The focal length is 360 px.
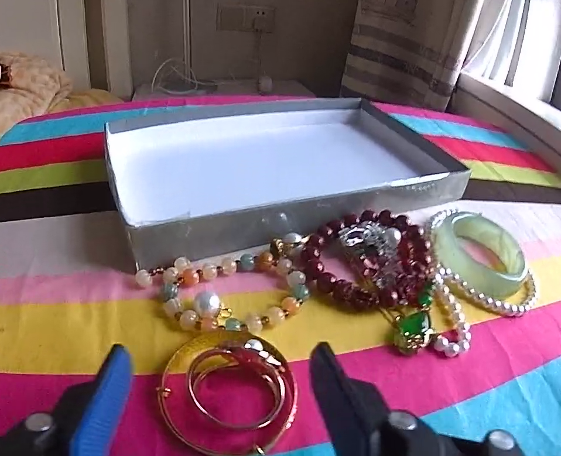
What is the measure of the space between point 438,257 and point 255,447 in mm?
173

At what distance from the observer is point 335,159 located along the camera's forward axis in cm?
33.2

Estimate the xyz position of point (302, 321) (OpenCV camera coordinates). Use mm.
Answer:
(12, 48, 185)

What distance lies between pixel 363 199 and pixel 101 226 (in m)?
0.18

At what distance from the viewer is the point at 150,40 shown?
0.92 meters

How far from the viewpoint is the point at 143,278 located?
0.613 ft

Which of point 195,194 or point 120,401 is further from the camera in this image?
point 195,194

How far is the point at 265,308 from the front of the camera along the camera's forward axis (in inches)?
7.40

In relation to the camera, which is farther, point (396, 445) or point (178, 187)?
point (178, 187)

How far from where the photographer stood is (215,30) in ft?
3.17

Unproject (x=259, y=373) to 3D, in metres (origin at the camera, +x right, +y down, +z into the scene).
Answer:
(-0.008, 0.064, 0.152)

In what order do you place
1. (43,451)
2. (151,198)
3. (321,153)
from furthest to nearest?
(321,153)
(151,198)
(43,451)

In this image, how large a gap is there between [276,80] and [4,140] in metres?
0.91

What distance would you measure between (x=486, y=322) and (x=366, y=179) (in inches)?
6.25

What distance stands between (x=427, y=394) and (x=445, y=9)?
846 millimetres

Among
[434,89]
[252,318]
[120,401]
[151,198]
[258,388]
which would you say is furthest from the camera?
[434,89]

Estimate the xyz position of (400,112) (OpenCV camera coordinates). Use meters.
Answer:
(0.183, -0.173, 0.505)

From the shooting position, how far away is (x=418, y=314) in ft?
0.61

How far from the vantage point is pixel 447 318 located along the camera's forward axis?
0.651 feet

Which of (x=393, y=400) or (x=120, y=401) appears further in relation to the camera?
(x=393, y=400)

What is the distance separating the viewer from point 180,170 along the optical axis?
11.25 inches

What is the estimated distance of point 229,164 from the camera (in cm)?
30.1

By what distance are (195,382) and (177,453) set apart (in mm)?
34
